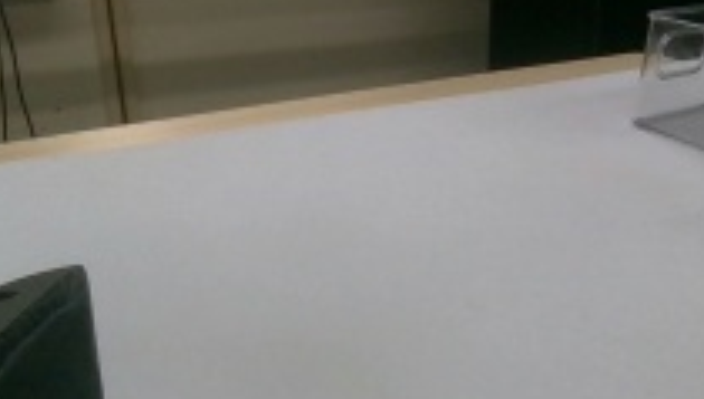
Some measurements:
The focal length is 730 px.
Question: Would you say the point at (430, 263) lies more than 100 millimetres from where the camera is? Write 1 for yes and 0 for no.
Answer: 1

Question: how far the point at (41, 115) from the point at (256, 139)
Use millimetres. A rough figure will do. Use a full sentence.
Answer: distance from the point at (41, 115) to the point at (256, 139) is roughly 1155 millimetres

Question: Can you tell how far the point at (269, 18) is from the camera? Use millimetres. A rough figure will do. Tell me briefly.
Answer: The depth of the point at (269, 18) is 1647 millimetres.

